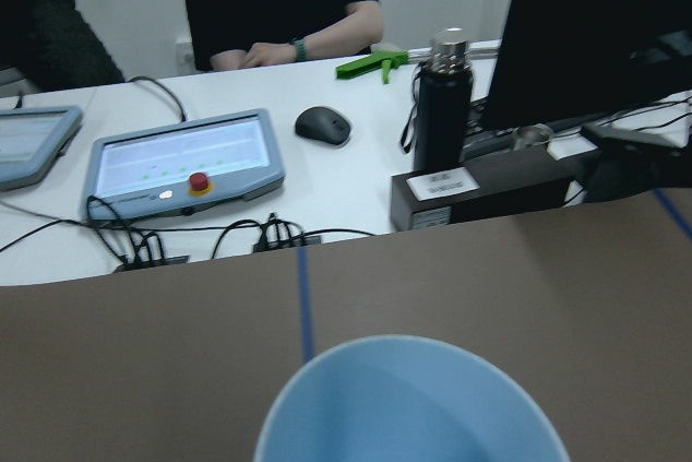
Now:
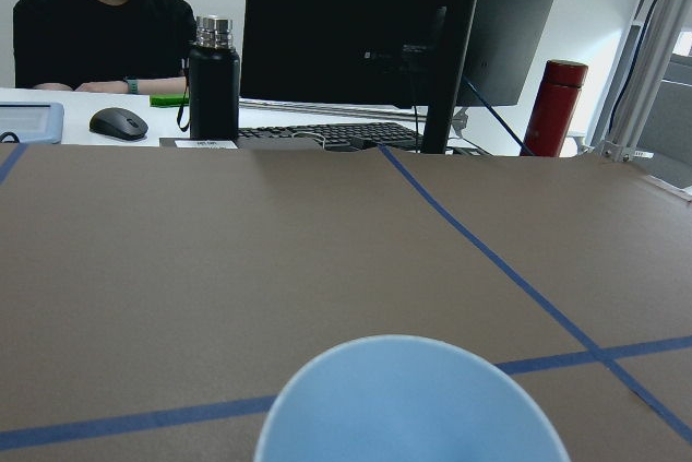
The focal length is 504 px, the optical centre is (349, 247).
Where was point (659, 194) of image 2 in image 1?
out of view
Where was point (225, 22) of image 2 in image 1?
[463, 45]
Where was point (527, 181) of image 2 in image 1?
out of view
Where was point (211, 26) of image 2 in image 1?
[447, 52]
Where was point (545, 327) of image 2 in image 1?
out of view
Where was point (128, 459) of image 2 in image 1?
out of view
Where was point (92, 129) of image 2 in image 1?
[296, 133]
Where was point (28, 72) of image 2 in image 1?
[202, 41]
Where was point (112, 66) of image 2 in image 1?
[278, 20]
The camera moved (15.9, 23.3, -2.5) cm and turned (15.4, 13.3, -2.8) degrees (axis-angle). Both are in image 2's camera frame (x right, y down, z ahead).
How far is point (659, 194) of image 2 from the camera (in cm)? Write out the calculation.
Match in image 1: out of view, so can't triangulate
Estimated depth ≈ 63.8 cm
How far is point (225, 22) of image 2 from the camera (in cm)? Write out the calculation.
Match in image 1: (463, 45)
Lens distortion: small
Without the rotation = (463, 45) rotated by (-15.4, -13.3, 2.8) degrees = (346, 196)
Disparity in y = 196 - 22 = 174 px
Pixels from centre = 196 - 247 = -51 px
Depth = (focal length × move down - pixels from centre × move ahead) / disparity = (504 × 23.3 - (-51) × (-2.5)) / 174 = (11743.2 - 127.5) / 174 = 11615.7 / 174 = 66.8 cm
